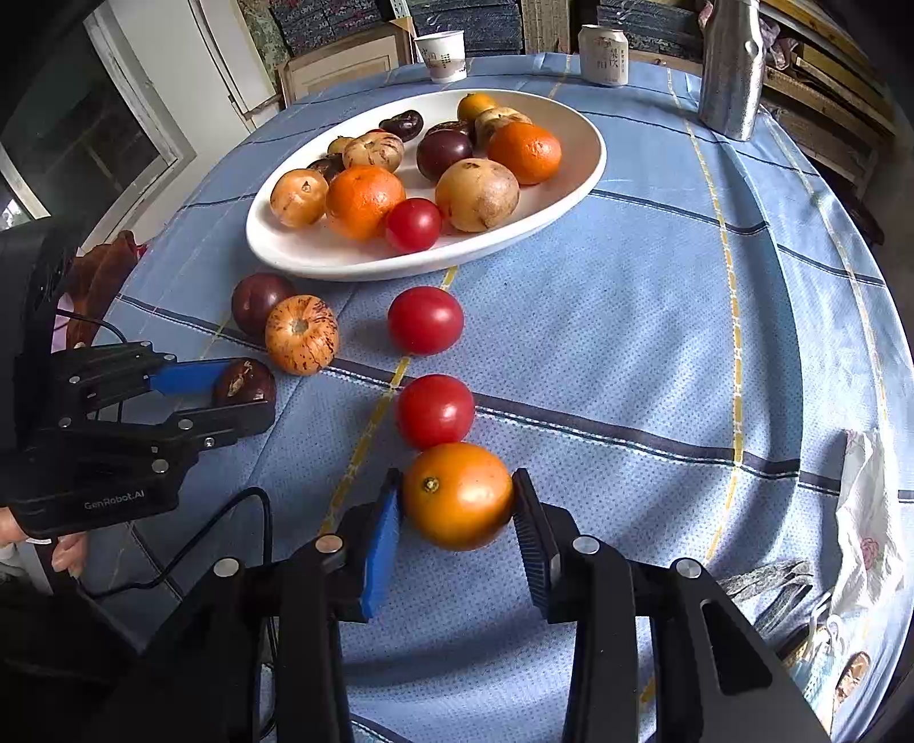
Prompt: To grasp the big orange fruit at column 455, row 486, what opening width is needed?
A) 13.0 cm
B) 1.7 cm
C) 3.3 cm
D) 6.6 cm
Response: C) 3.3 cm

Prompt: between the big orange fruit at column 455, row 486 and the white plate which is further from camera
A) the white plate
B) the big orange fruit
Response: A) the white plate

